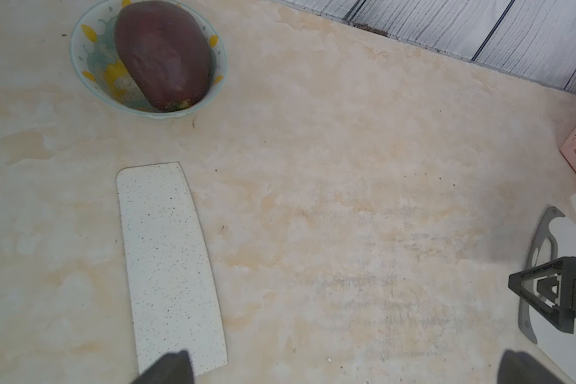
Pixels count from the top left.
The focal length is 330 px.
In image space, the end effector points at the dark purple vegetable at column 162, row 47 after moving up.
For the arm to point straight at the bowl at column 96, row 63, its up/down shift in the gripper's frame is 3.5 centimeters up.
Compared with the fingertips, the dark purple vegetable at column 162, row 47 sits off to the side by 13.9 centimeters to the left.
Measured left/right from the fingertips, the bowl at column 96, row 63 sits 20.3 centimeters to the left.
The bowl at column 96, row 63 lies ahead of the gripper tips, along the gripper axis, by 22.9 centimeters.
